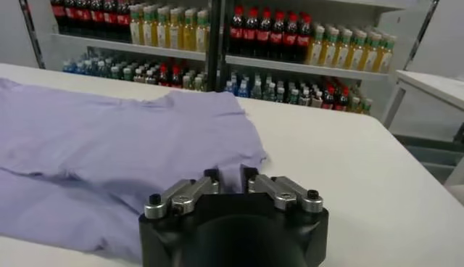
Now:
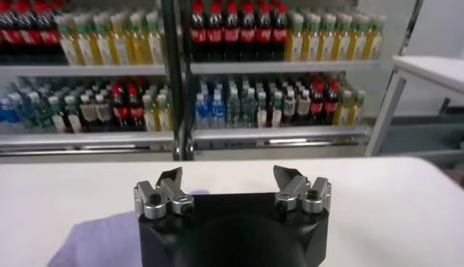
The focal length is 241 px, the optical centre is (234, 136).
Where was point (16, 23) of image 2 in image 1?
[101, 6]
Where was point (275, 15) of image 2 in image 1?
[301, 24]
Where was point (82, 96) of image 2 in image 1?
[136, 70]
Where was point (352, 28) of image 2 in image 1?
[366, 43]
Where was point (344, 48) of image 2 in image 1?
[356, 59]
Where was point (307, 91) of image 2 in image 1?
[321, 93]
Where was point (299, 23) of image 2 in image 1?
[320, 33]
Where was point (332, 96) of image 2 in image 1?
[342, 99]
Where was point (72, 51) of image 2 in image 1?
[136, 32]
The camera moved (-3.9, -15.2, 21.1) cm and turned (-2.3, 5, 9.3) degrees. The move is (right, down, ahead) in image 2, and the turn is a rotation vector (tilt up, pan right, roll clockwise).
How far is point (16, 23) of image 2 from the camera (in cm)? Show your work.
Same point in image 1: (101, 6)
Lens distortion: small
Without the rotation = (101, 6) rotated by (2.3, -5, -9.3) degrees = (47, 12)
Shift in x = 47 - 16 = 31 px
Pixels from centre = 47 - 234 = -187 px
Depth = (focal length * move right - pixels from centre * move ahead) / shift = (241 * (-3.9) - (-187) * 21.1) / 31 = (-939.9 - (-3945.7)) / 31 = 3005.8 / 31 = 97.0 cm
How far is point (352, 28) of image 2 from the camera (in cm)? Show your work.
Same point in image 1: (366, 43)
Lens distortion: small
Without the rotation = (366, 43) rotated by (2.3, -5, -9.3) degrees = (325, 18)
Shift in x = 325 - 352 = -27 px
Pixels from centre = 325 - 234 = 91 px
Depth = (focal length * move right - pixels from centre * move ahead) / shift = (241 * (-3.9) - 91 * 21.1) / (-27) = (-939.9 - 1920.1) / (-27) = -2860 / (-27) = 105.9 cm
